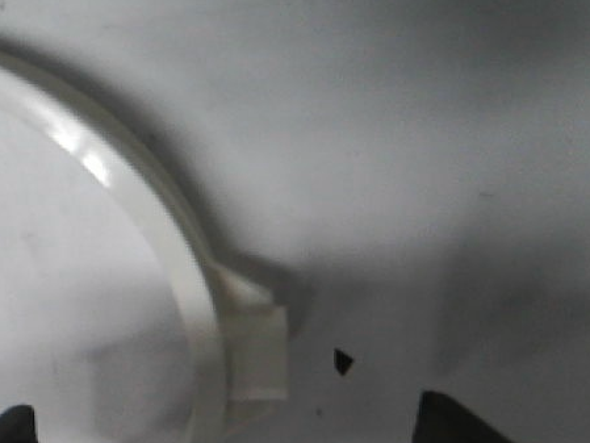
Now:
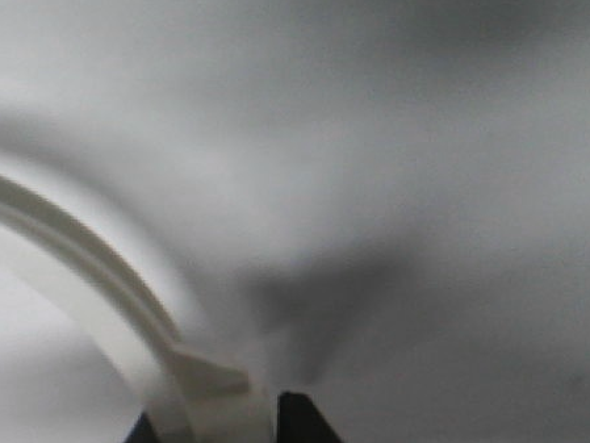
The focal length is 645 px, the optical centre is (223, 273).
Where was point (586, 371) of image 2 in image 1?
out of view
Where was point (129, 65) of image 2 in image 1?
out of view
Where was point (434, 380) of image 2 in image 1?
out of view
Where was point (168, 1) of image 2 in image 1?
out of view
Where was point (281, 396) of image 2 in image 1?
on the gripper
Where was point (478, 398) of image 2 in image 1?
out of view
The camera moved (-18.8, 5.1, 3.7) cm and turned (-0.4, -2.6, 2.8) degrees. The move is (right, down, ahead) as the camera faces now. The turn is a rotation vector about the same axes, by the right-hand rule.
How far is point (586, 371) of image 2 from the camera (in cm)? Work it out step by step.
In image 1: out of view, so can't triangulate
Depth by eye ~ 12.9 cm
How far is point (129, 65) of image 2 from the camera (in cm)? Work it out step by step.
In image 1: out of view, so can't triangulate
Depth by eye ~ 11.6 cm
